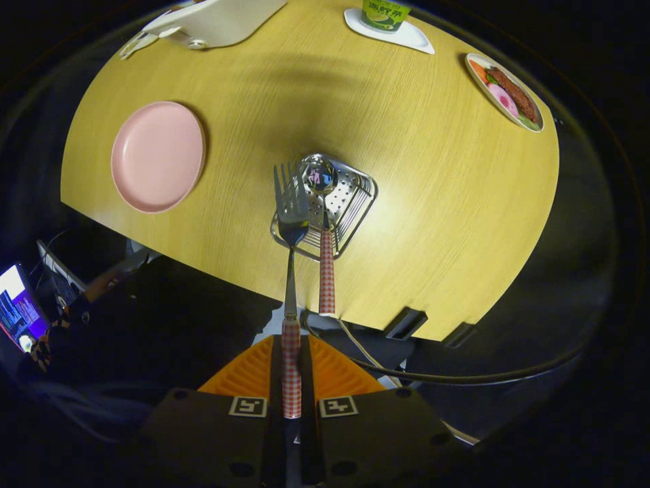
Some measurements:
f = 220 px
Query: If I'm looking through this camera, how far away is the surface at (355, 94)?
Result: 22.5 cm
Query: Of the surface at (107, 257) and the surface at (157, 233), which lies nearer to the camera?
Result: the surface at (157, 233)
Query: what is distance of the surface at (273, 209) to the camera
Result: 29.8 cm
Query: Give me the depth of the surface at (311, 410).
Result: 6.1 cm
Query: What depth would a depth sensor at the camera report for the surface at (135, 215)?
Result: 30.4 cm
